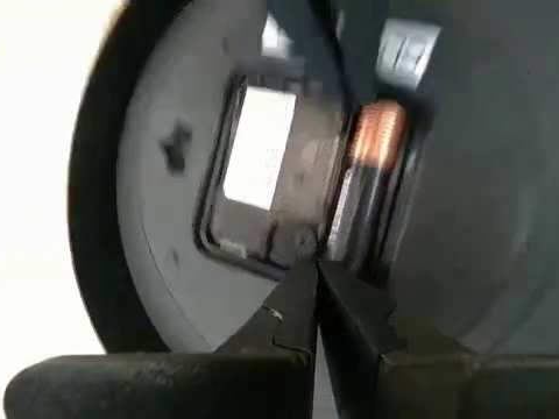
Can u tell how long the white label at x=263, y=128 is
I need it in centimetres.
approximately 4.1 centimetres
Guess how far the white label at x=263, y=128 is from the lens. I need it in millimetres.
approximately 133 millimetres
